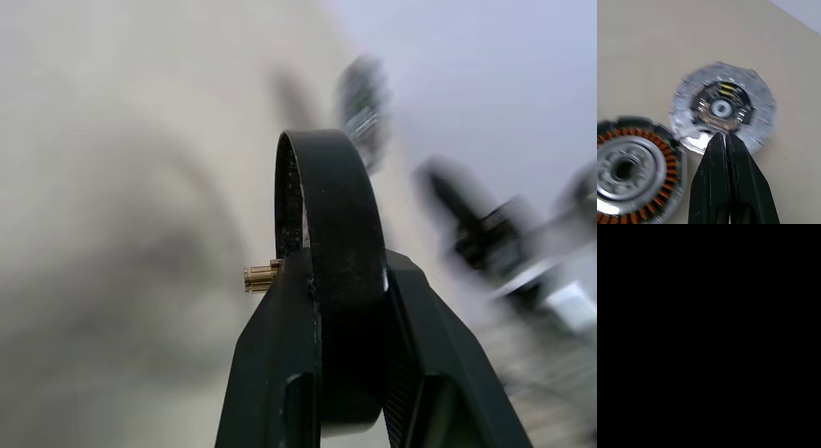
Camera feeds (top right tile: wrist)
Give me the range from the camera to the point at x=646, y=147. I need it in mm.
It's 129 millimetres away.
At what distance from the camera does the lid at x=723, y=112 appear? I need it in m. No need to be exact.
Looks like 0.14 metres.
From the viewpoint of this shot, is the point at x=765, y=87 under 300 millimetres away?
Yes
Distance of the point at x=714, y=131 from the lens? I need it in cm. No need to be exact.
Roughly 14 centimetres from the viewpoint.
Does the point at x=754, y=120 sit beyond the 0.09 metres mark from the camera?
Yes
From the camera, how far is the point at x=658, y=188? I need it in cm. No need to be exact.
Depth: 12 centimetres.
